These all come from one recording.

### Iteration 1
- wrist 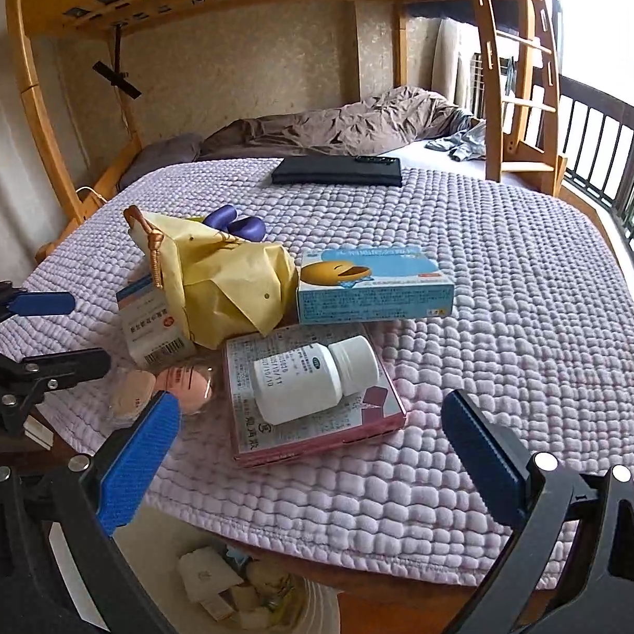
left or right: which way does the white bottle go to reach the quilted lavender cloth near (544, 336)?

right


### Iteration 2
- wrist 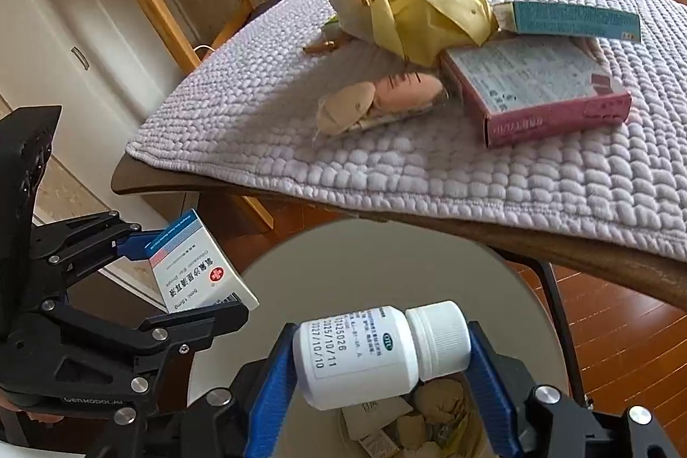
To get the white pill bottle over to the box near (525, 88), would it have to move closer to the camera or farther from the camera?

farther

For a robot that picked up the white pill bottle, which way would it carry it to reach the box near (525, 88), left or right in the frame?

right

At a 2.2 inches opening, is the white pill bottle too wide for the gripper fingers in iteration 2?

no

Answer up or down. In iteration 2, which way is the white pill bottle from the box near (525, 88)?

down

